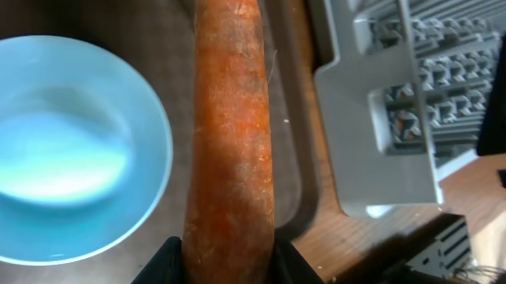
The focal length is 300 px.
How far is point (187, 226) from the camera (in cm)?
8.4
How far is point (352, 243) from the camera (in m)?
0.342
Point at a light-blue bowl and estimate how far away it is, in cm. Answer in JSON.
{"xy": [38, 210], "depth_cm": 18.4}
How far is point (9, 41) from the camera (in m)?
0.145
